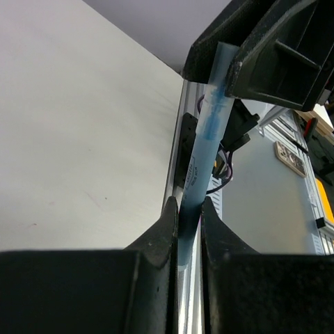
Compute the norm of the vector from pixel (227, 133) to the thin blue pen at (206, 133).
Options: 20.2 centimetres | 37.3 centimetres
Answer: 37.3 centimetres
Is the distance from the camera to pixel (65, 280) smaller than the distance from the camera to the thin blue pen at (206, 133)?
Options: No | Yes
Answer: Yes
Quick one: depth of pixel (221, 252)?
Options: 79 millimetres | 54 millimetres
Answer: 79 millimetres
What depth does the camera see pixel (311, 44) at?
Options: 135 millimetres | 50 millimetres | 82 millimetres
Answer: 135 millimetres
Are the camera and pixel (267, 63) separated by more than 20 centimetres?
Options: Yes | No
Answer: No
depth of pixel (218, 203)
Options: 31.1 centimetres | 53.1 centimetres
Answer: 53.1 centimetres
